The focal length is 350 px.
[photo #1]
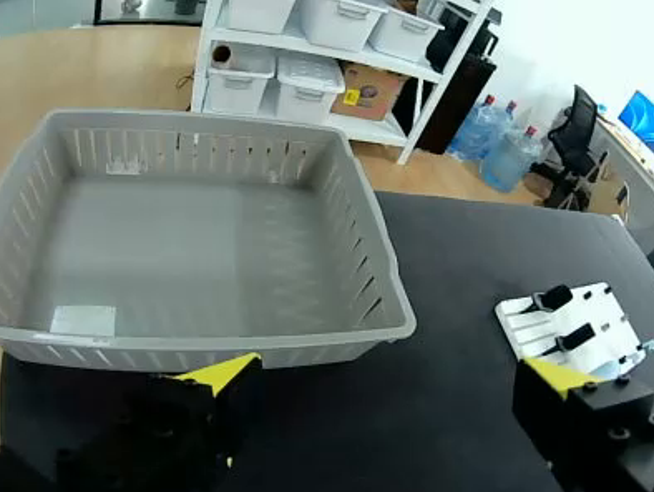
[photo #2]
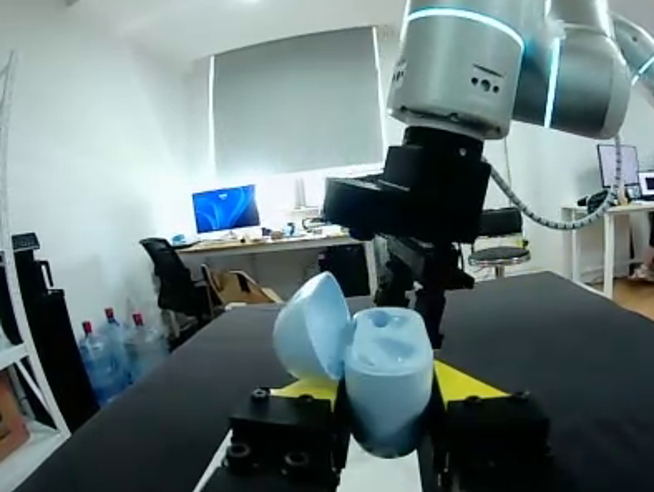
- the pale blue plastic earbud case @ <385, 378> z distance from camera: 0.3 feet.
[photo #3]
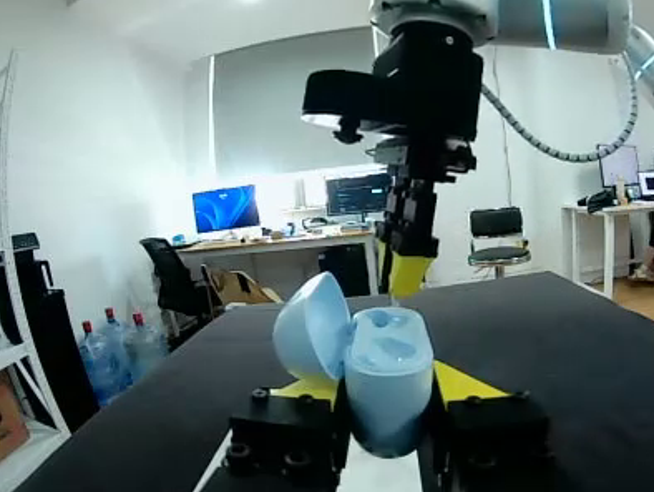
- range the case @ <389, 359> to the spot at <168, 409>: 1.1 feet.
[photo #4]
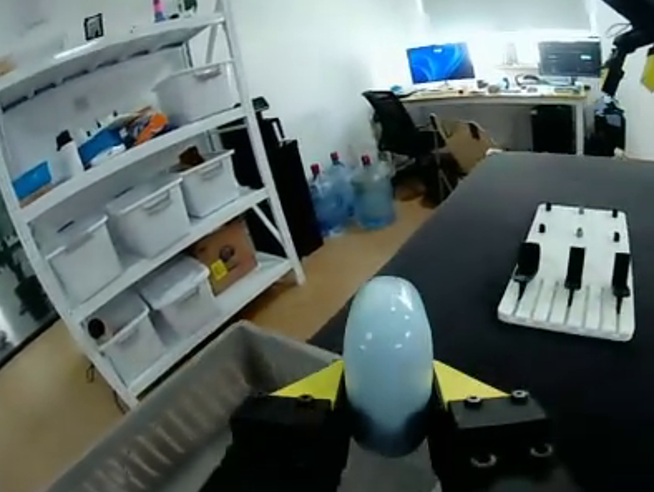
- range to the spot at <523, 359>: 0.9 feet.
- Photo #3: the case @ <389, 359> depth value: 0.3 feet.
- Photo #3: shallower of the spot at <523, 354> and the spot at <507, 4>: The spot at <507, 4>.
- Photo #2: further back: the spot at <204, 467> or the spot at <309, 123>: The spot at <309, 123>.
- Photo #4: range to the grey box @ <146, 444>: 0.8 feet.
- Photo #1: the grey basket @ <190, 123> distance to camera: 1.1 feet.
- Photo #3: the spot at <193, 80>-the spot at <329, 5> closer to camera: The spot at <329, 5>.
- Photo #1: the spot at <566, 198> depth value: 5.7 feet.
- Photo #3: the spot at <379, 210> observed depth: 8.2 feet.
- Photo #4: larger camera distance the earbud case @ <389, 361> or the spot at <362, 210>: The spot at <362, 210>.
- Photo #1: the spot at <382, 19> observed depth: 4.3 feet.
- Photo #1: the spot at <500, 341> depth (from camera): 1.1 feet.
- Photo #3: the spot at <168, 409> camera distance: 1.1 feet.
